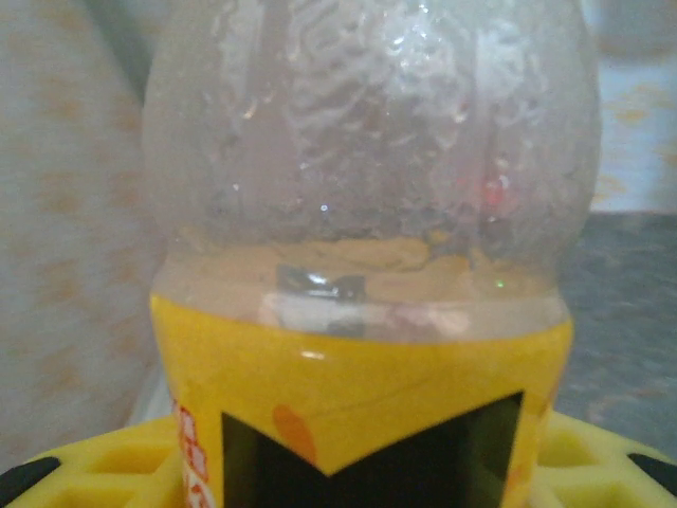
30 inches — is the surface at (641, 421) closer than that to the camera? yes
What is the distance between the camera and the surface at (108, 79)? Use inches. I'd say 19.1 inches.
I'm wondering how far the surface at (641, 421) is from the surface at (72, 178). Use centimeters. My estimate is 63.4 centimeters.
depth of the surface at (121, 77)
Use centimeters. About 50.2 centimeters.
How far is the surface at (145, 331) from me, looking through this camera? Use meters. Looks like 0.571 meters.
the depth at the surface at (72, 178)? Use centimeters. 44.4 centimeters, roughly.
